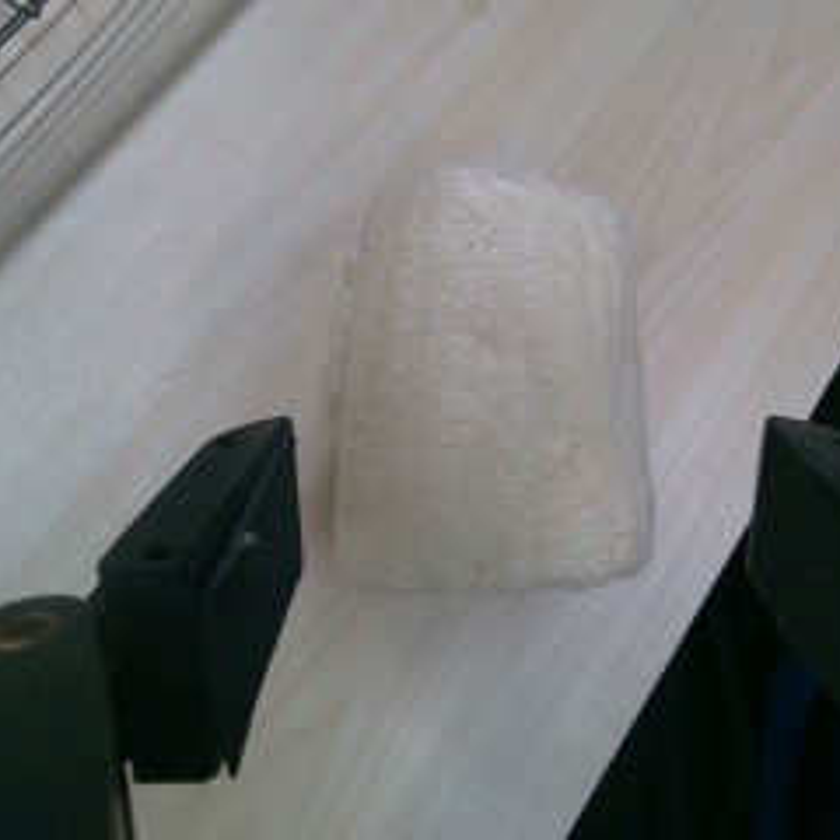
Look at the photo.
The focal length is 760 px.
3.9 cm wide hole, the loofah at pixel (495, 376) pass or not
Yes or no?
No.
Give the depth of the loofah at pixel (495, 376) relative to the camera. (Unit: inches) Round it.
About 5 in.
